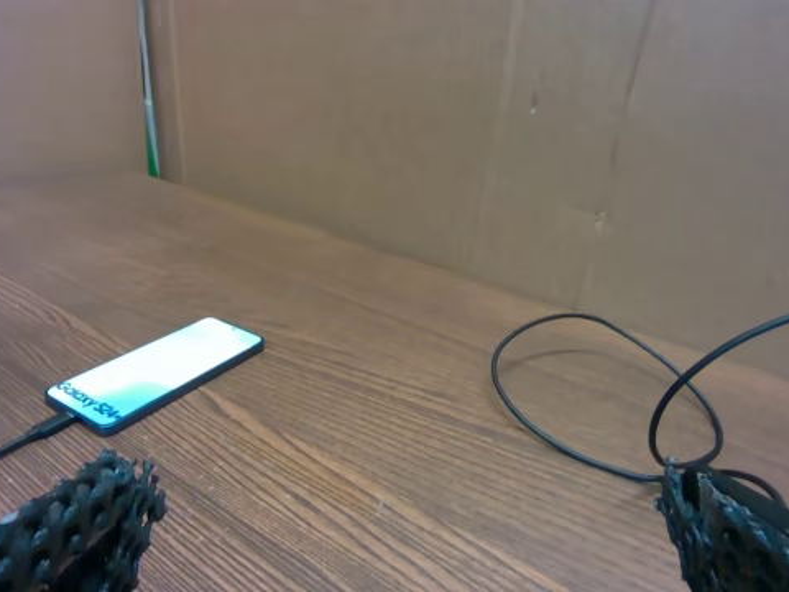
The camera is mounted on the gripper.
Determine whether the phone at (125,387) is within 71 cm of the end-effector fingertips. yes
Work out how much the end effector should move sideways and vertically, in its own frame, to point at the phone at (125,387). left by 22.5 cm, down by 16.1 cm
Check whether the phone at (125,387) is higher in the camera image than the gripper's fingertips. yes
